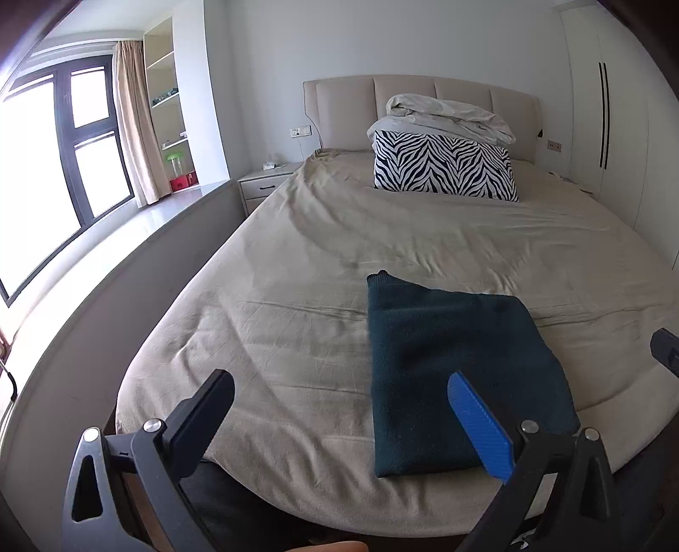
Question: Tell me the distance between the camera and point (532,247).
Answer: I'd estimate 1.8 ft.

Question: Is a headboard visible?
Answer: Yep.

